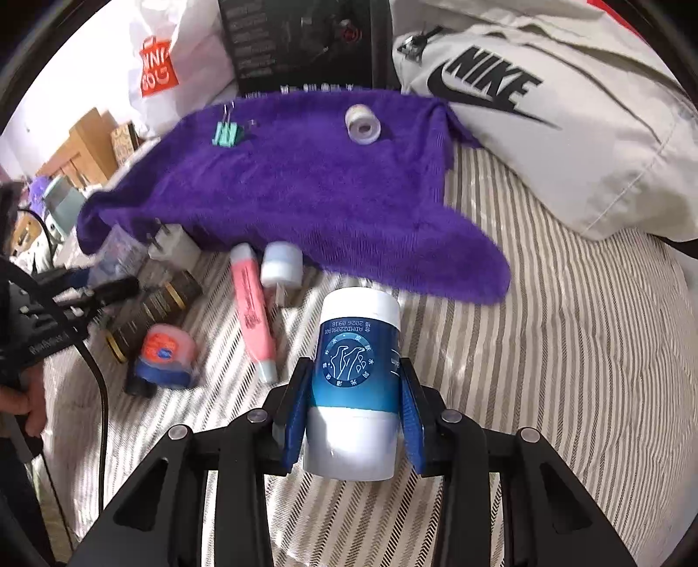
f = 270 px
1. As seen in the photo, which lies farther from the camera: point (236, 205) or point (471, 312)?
Point (236, 205)
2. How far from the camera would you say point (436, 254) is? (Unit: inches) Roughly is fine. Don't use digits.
Five inches
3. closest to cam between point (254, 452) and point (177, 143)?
Point (254, 452)
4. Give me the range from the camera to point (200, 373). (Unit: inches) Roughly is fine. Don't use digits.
Five inches
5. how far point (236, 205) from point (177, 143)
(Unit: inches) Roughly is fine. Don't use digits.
Seven inches
